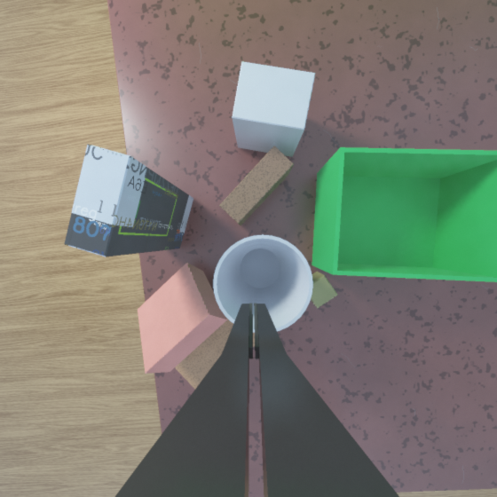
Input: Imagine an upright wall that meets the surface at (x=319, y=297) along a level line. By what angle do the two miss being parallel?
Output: 90 deg
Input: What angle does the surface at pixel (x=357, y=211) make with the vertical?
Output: 90 deg
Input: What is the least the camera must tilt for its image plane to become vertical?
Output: 86 deg
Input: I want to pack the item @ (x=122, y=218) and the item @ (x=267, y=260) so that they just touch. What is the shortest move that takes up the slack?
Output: 7 centimetres
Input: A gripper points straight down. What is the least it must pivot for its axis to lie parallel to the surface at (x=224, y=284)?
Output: 8 deg
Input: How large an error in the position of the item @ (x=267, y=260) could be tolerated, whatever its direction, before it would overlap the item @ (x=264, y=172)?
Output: 3 centimetres
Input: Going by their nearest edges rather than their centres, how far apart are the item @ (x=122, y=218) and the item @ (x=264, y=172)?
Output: 5 centimetres
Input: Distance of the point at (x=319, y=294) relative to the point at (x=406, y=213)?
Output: 16 centimetres
